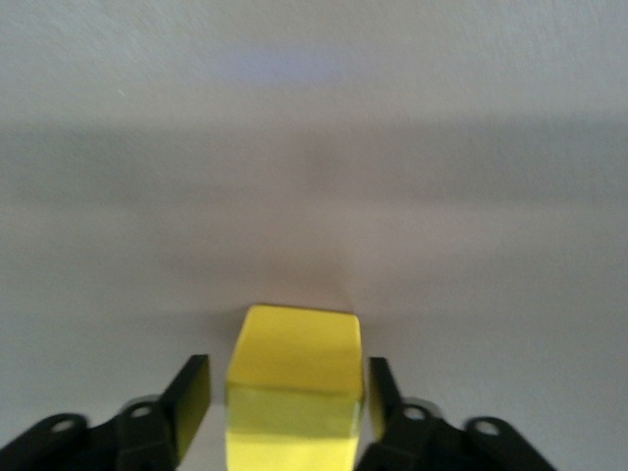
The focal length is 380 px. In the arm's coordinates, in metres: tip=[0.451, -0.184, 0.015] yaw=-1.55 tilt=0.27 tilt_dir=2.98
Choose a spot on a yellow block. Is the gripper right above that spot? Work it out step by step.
Yellow block: at (295, 382)
Spot straight below the gripper: (291, 375)
Offset right in the picture ≈ 0.005 m
Offset up in the picture ≈ 0.022 m
Picture right, in the arm's axes = (cos(yaw), sin(yaw)) = (cos(-1.55), sin(-1.55)) = (0.021, -1.000)
Picture up, in the arm's axes = (-sin(yaw), cos(yaw)) = (1.000, 0.021)
Move = offset right * picture right + offset up * picture up = 0.005 * (0.021, -1.000) + 0.022 * (1.000, 0.021) = (0.022, -0.005) m
Goal = tip + move = (0.451, -0.184) + (0.022, -0.005) = (0.473, -0.189) m
Distance to move = sqrt(0.022^2 + (-0.005)^2) = 0.023 m
Lined up (within 0.02 m)? 0.023 >= 0.02, so no
